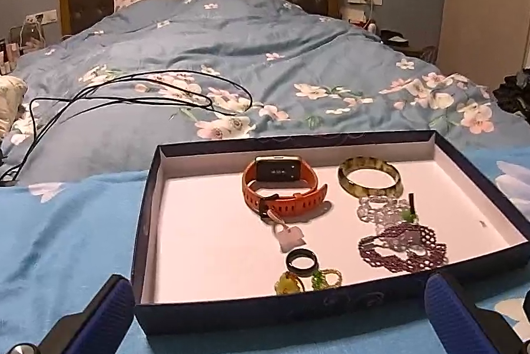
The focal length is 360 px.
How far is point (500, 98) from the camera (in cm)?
159.3
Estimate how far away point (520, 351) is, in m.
0.06
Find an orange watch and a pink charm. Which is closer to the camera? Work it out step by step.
Orange watch: at (269, 170), depth ≈ 32.9 cm
Pink charm: at (288, 236), depth ≈ 26.7 cm
Comparison: 26.7 < 32.9
Answer: pink charm
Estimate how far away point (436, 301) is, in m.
0.10
